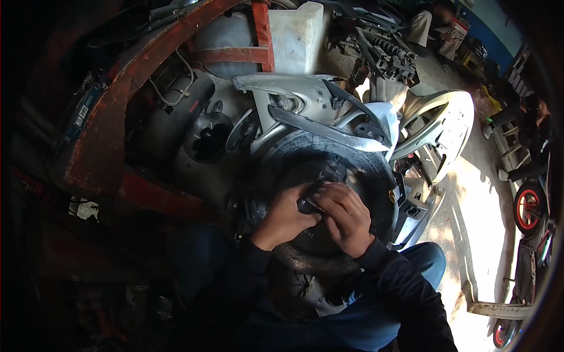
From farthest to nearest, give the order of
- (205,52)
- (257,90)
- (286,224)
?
(205,52) → (257,90) → (286,224)

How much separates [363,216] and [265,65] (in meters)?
0.808

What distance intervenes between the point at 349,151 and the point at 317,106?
233 millimetres

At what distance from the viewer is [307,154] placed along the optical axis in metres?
0.657

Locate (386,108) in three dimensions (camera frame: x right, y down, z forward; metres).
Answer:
(0.398, -0.287, 0.589)

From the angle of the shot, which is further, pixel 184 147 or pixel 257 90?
pixel 184 147

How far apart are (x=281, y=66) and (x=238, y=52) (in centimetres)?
23.9

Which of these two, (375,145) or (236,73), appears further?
(236,73)

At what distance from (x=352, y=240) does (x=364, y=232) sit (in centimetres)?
2.3

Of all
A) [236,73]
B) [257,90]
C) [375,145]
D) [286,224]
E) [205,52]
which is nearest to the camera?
[286,224]

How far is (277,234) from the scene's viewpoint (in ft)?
0.875

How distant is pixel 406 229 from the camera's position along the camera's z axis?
617 mm

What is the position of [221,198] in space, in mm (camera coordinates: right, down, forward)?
(-275, 71, 745)

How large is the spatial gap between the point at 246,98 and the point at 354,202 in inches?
35.19

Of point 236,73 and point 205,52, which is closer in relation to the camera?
point 205,52

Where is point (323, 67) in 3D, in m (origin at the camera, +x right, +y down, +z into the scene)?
(0.244, -0.738, 0.980)

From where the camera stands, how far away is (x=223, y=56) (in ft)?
2.295

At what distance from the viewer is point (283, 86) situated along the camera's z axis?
2.091 feet

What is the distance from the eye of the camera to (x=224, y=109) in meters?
0.891

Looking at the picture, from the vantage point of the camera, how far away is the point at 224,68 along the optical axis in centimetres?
85.5

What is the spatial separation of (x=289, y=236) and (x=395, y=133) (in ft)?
2.032

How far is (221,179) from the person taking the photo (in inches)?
30.14

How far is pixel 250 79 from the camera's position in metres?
0.600
